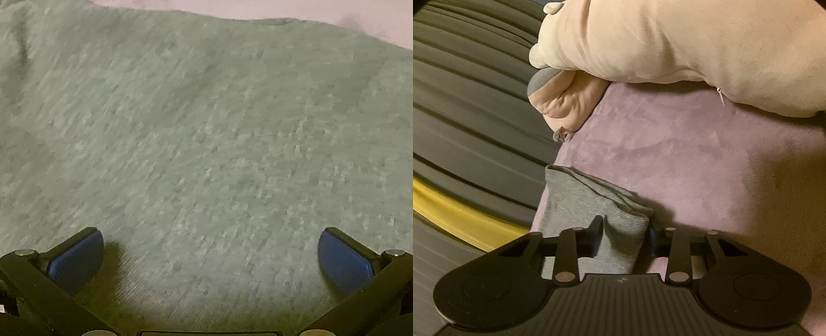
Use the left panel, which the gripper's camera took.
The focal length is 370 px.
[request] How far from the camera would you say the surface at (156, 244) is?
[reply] 17.7 cm from the camera.
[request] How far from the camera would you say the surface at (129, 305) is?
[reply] 15.6 cm from the camera.
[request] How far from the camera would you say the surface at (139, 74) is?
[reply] 23.5 cm from the camera.
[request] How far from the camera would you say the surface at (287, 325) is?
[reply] 14.7 cm from the camera.
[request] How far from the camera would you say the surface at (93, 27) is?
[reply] 24.0 cm from the camera.
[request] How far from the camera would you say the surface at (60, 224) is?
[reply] 18.3 cm from the camera.
